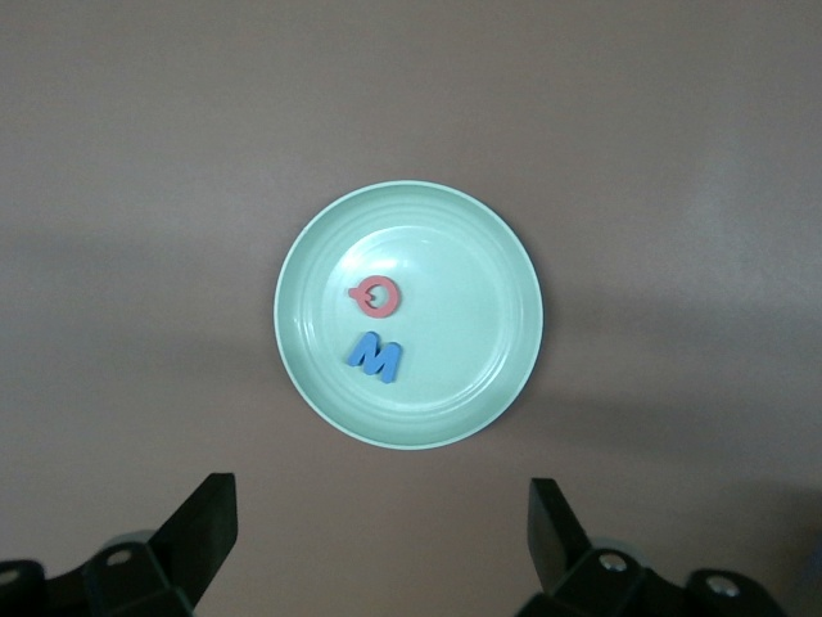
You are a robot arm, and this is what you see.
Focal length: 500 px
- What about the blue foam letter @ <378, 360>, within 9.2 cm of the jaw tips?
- No.
